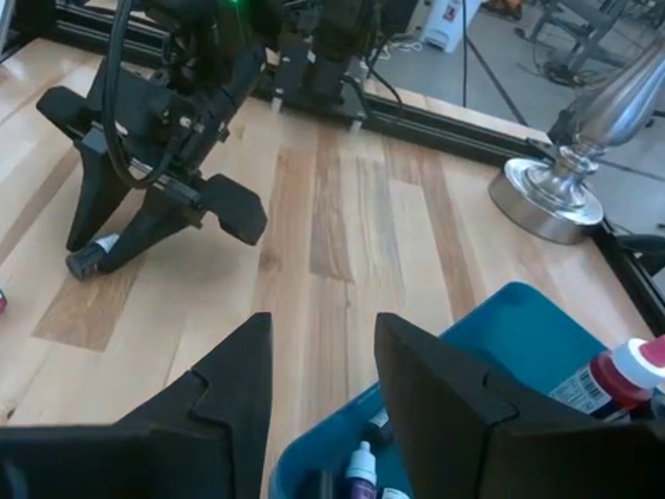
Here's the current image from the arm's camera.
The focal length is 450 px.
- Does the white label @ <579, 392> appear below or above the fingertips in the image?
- below
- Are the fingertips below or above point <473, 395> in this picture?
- above
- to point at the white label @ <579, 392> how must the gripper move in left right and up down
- right: 18.3 cm, then down: 13.1 cm
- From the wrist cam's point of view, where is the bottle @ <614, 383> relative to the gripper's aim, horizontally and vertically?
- right: 19.3 cm, then down: 11.5 cm
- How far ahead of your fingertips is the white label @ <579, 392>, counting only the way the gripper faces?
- 14.4 cm
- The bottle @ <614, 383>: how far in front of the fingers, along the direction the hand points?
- 13.2 cm
